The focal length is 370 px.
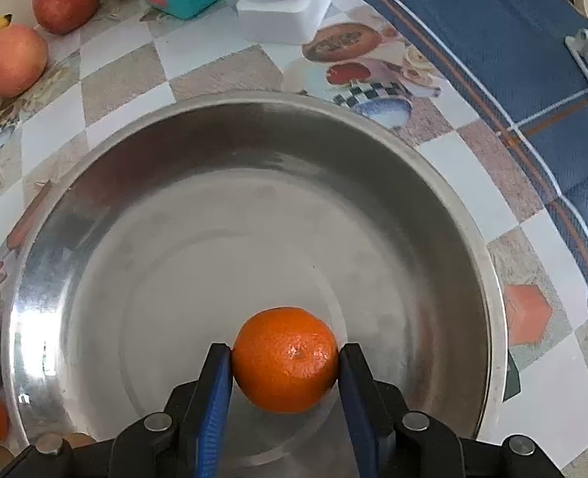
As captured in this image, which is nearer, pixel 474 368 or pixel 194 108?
pixel 474 368

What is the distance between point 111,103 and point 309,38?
14.3 cm

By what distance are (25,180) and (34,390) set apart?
15.8 centimetres

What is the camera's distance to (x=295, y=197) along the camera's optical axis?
0.178 meters

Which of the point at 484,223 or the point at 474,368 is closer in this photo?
the point at 474,368

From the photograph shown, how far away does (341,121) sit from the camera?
15.5cm

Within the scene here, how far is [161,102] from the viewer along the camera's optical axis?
214 millimetres

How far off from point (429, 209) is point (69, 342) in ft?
0.633

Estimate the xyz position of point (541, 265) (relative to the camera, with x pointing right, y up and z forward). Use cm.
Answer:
(12.4, -1.1, 15.1)

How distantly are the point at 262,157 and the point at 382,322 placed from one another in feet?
0.325

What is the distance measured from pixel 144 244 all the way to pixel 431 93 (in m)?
0.183

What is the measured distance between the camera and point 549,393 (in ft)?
0.431

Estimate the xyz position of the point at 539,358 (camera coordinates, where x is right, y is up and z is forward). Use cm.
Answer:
(11.8, -5.4, 13.8)

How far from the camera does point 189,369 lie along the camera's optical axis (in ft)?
0.526

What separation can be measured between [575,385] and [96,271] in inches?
10.28

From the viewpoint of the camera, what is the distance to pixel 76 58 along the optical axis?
0.254 m

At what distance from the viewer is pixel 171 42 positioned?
0.237 m

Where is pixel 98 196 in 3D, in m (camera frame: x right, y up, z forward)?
(-0.105, 0.024, 0.175)

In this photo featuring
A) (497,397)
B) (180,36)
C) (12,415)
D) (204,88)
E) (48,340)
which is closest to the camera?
(497,397)

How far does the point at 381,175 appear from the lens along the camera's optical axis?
6.12 inches

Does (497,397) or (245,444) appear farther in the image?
(245,444)

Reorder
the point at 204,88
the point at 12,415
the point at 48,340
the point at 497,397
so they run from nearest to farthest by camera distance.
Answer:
1. the point at 497,397
2. the point at 12,415
3. the point at 48,340
4. the point at 204,88

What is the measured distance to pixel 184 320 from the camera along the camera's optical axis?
0.168 metres
